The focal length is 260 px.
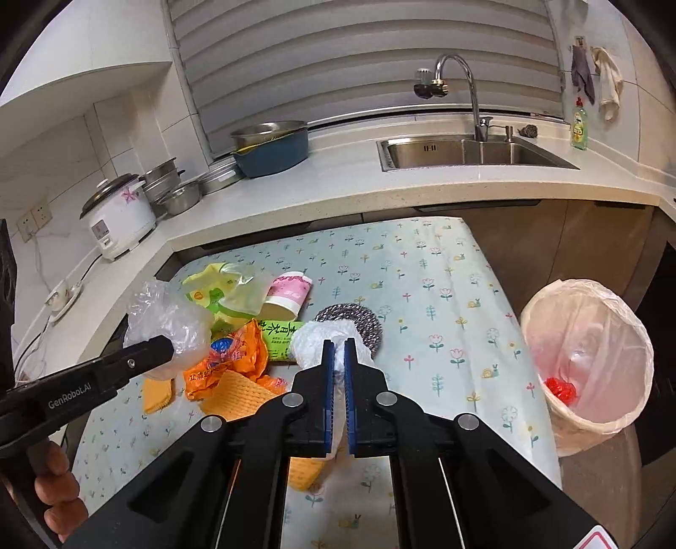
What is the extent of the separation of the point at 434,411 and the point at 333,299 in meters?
0.207

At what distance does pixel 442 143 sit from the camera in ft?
2.632

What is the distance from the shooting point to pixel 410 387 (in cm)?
23.8

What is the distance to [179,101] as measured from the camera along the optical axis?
789 millimetres

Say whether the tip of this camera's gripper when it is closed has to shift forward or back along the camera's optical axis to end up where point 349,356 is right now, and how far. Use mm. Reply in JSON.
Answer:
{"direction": "back", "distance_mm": 19}

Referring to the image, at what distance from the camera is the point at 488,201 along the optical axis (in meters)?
0.450

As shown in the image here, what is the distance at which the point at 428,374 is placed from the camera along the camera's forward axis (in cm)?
24.4

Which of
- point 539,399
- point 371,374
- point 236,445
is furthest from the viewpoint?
point 539,399

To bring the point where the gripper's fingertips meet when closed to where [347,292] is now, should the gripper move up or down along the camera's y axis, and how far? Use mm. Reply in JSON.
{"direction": "up", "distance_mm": 25}

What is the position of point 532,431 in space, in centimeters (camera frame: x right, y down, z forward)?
(17.5, 13.4, 16.1)

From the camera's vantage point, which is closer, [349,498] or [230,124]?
[349,498]

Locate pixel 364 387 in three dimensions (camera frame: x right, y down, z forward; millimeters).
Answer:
(9, 38, 91)

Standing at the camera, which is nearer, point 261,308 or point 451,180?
point 261,308

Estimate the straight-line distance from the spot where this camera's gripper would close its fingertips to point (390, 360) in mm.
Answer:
156

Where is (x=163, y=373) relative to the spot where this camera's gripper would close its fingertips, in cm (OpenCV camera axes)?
(-12.1, 2.4, 1.2)

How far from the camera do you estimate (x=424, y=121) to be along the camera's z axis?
2.697 ft

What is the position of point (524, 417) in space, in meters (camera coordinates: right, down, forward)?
(0.171, 0.124, 0.175)

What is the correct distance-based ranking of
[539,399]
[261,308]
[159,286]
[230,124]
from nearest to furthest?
1. [159,286]
2. [539,399]
3. [261,308]
4. [230,124]

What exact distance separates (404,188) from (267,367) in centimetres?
38.5

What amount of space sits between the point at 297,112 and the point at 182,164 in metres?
0.596

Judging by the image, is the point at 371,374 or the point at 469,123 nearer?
the point at 371,374

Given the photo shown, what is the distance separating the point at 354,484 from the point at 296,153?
860 mm

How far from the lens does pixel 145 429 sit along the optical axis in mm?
247

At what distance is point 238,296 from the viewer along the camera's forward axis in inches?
11.48

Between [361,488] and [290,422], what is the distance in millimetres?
165

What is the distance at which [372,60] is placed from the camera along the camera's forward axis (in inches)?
28.04
